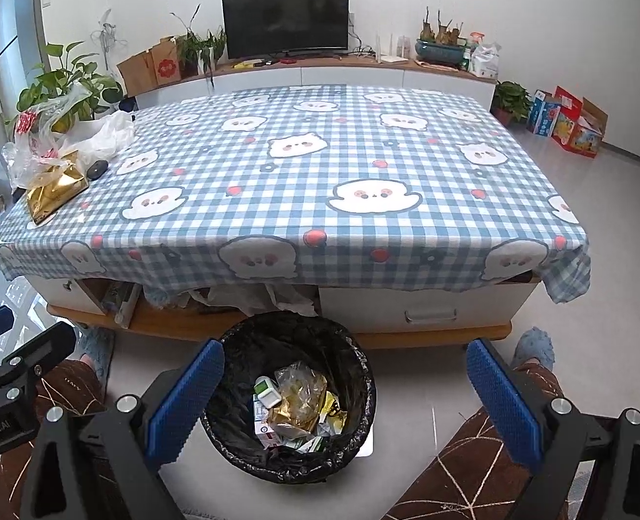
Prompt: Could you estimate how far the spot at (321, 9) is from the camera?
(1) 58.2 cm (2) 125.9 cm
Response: 2

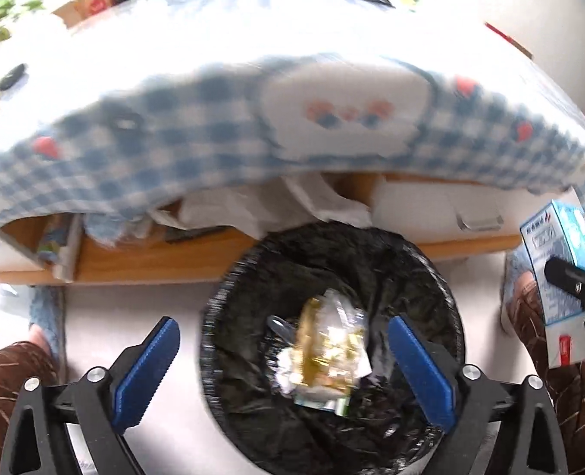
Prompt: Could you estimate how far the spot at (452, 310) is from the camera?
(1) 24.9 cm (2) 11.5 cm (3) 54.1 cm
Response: 1

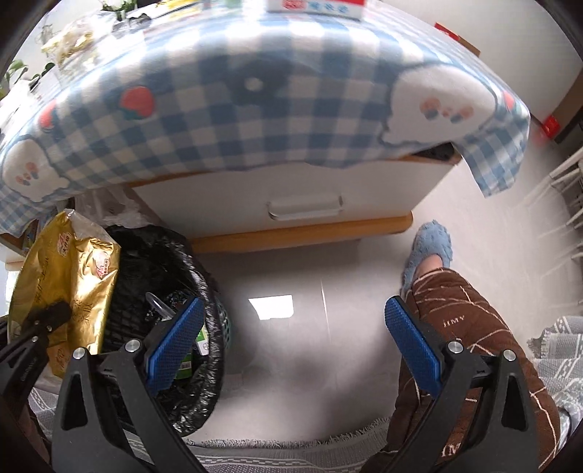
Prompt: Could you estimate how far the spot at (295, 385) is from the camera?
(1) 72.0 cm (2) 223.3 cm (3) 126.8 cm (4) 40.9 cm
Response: 4

